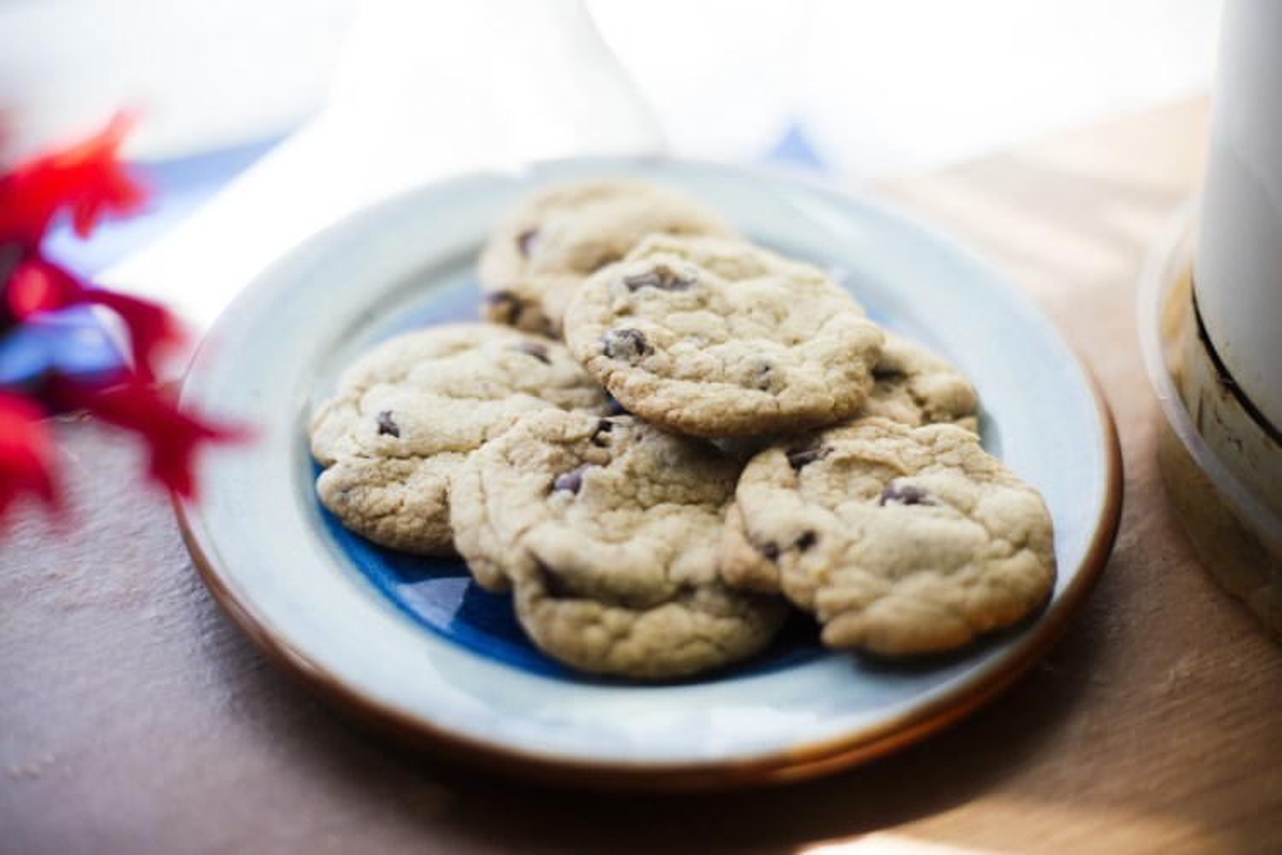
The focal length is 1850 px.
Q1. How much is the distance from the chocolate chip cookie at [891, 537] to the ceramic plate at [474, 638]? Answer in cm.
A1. 10.2 centimetres

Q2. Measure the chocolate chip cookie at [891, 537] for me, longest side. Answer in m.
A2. 0.075 metres

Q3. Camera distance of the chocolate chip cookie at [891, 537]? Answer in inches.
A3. 16.8 inches

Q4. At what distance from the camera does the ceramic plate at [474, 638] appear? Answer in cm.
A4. 44.0 centimetres

